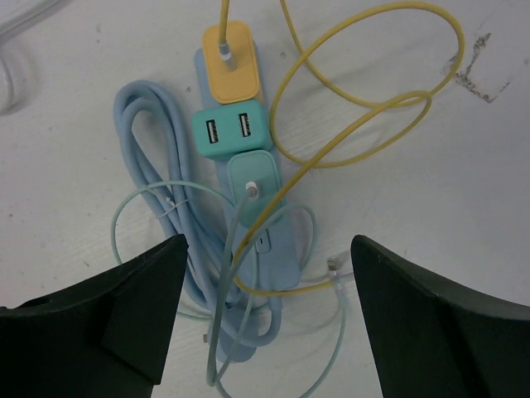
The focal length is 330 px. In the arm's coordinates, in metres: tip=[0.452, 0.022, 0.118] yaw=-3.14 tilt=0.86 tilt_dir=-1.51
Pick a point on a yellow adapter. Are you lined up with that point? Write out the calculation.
Yellow adapter: at (238, 84)
Where the gripper would land if lowered vertically: (277, 228)
Error right in the image ≈ -0.018 m
Error up in the image ≈ 0.081 m
Image right, in the arm's axes = (cos(yaw), sin(yaw)) = (cos(-3.14), sin(-3.14)) = (-1.000, -0.002)
Image up, in the arm's axes = (-sin(yaw), cos(yaw)) = (0.002, -1.000)
Move = error right * image right + error up * image up = -0.018 * (-1.000, -0.002) + 0.081 * (0.002, -1.000) = (0.018, -0.081) m
Target = tip + move = (0.452, 0.022) + (0.018, -0.081) = (0.470, -0.059) m
Distance to move = sqrt(0.018^2 + (-0.081)^2) = 0.083 m
Lined up (within 0.02 m)? 0.083 >= 0.02, so no
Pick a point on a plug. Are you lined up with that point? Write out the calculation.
Plug: at (228, 130)
Where the gripper would land if lowered vertically: (277, 228)
Error right in the image ≈ -0.023 m
Error up in the image ≈ 0.056 m
Image right, in the arm's axes = (cos(yaw), sin(yaw)) = (cos(-3.14), sin(-3.14)) = (-1.000, -0.002)
Image up, in the arm's axes = (-sin(yaw), cos(yaw)) = (0.002, -1.000)
Move = error right * image right + error up * image up = -0.023 * (-1.000, -0.002) + 0.056 * (0.002, -1.000) = (0.023, -0.056) m
Target = tip + move = (0.452, 0.022) + (0.023, -0.056) = (0.475, -0.034) m
Distance to move = sqrt(0.023^2 + (-0.056)^2) = 0.061 m
Lined up (within 0.02 m)? 0.061 >= 0.02, so no
